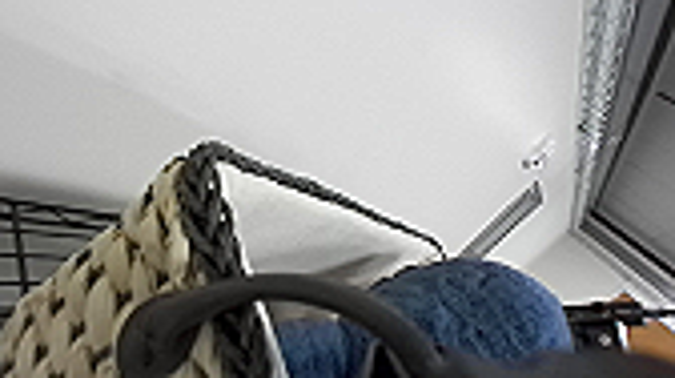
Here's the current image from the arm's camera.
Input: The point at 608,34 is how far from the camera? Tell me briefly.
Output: 91.6 cm from the camera.
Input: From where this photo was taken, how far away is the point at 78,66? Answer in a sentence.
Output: The point at 78,66 sits about 36.0 cm away.
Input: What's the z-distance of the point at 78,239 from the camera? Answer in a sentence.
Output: I'd say 50.2 cm.
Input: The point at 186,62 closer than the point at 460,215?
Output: Yes.
